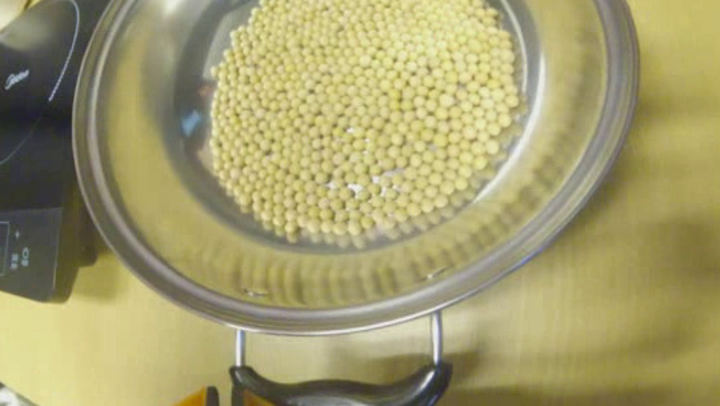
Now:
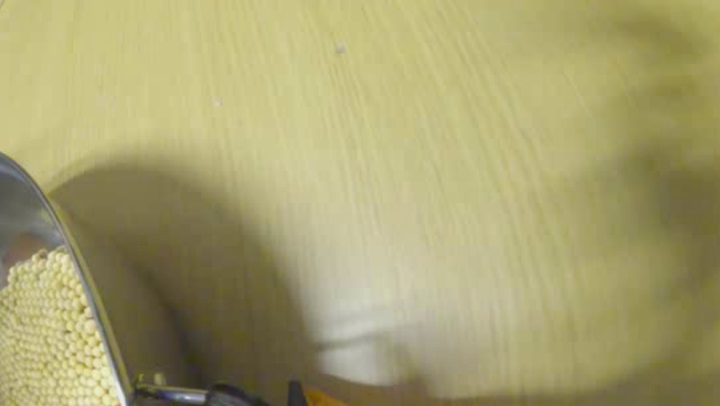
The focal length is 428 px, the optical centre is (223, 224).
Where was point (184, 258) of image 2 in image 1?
out of view
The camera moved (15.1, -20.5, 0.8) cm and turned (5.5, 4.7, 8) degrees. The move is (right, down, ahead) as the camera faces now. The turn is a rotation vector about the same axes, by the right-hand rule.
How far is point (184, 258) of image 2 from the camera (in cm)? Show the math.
Same point in image 1: out of view, so can't triangulate
Depth by eye ≈ 19.4 cm
